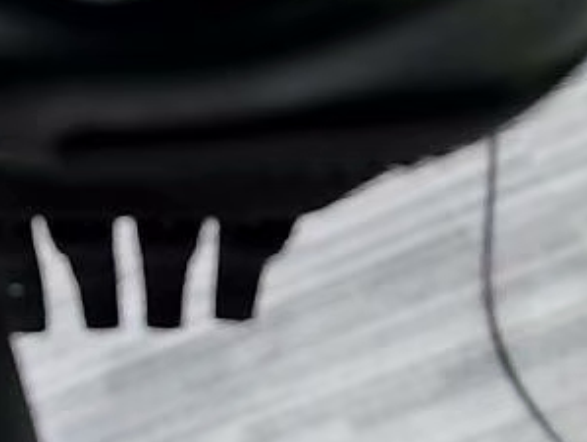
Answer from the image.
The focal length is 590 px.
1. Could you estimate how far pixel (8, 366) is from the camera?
61 millimetres
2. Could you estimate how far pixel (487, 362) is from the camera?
596 millimetres
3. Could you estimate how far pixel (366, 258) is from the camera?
647 millimetres
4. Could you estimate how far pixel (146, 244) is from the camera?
125 millimetres
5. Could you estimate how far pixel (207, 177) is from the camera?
66 millimetres
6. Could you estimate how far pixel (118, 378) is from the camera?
625 millimetres
